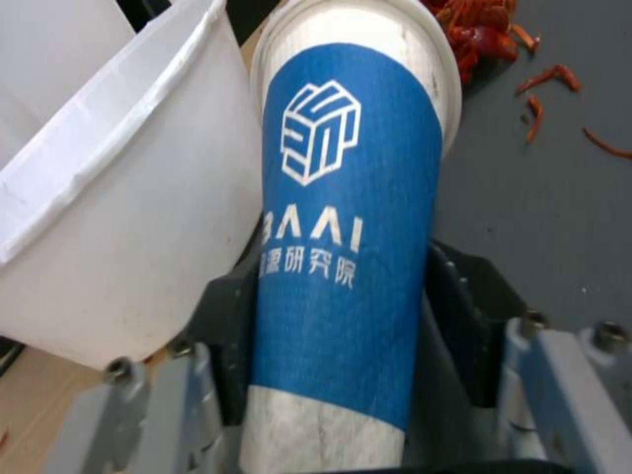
**Question:** Find the distance between pixel <304, 293> and the camera. I need it in metres.
**Answer:** 0.094

**Question:** Where in the image do you see a blue cup, and how far from the camera (in metres)? Don't guess: give n/a if it isn't shown.
**Answer:** <349, 231>, 0.096 metres

**Question:** At what distance from the camera does pixel <521, 106> appear in metres?
**Answer:** 0.168

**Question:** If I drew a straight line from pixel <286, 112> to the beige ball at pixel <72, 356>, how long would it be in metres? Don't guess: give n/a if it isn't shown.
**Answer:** n/a

